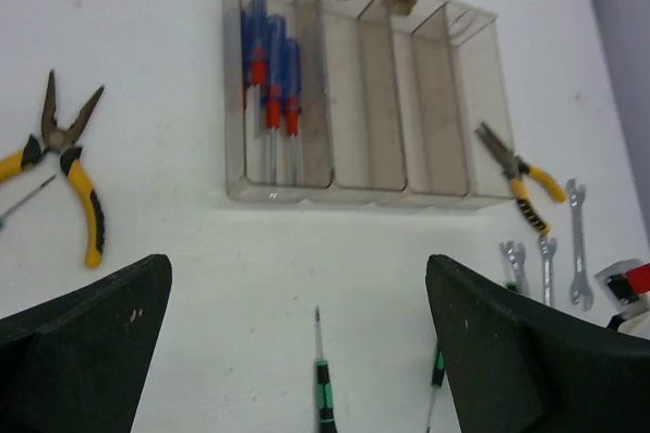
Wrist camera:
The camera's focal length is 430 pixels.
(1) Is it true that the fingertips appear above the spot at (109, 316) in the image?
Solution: Yes.
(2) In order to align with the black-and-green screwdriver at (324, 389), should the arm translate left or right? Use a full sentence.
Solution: The black-and-green screwdriver at (324, 389) lies to the gripper's right.
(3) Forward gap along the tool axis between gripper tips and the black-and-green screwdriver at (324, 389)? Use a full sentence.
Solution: Moving straight along its axis, the tool tip reaches the level of the black-and-green screwdriver at (324, 389) after 0.036 metres.
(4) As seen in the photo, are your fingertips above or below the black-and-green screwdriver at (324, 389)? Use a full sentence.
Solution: The fingertips appear above the black-and-green screwdriver at (324, 389) in the photo.
